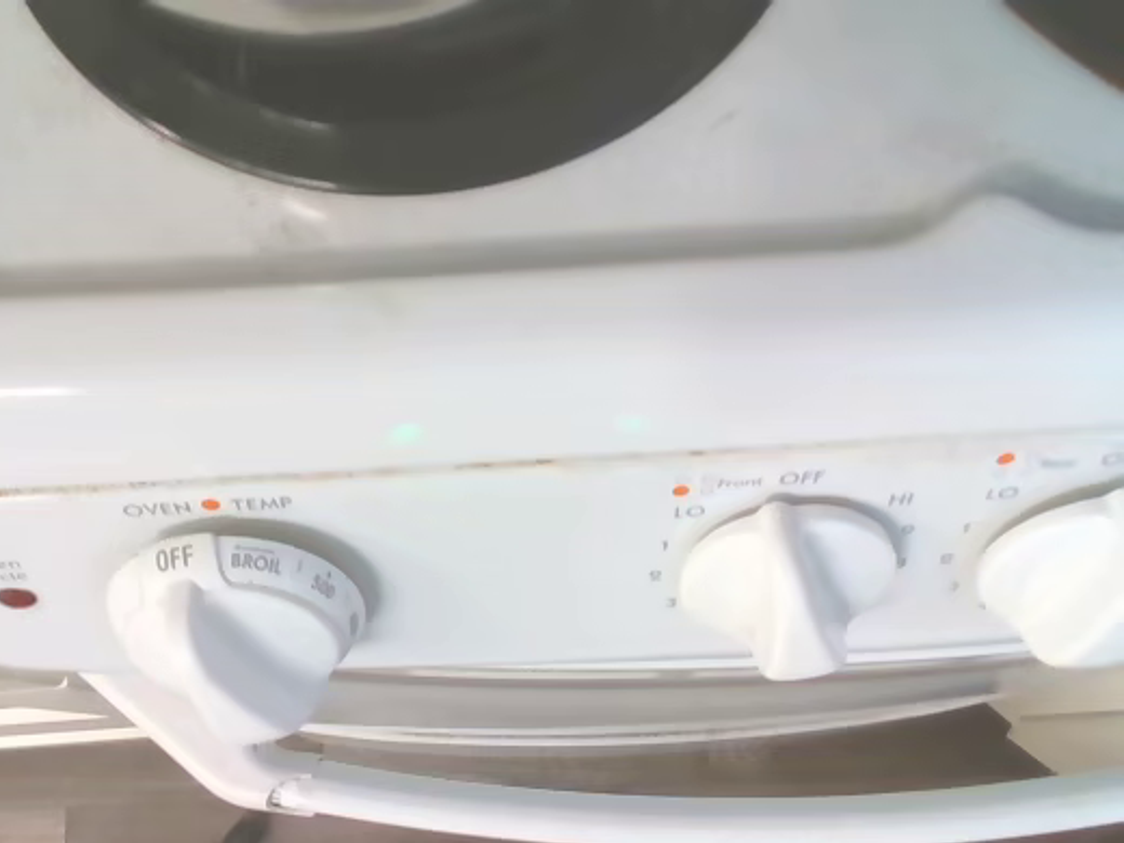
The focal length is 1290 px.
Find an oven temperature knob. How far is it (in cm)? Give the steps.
Location: (219, 632)
Edge pixels: (150, 547), (324, 690)
Apparent span = sqrt((324 - 150)^2 + (690 - 547)^2) = 225 px
Real span: about 5.5 cm
Depth = focal length * real span / apparent span = 1290 * 5.5 / 225 = 31.5 cm
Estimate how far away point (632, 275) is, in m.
0.260
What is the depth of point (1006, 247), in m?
0.259
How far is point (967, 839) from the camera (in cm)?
38.5
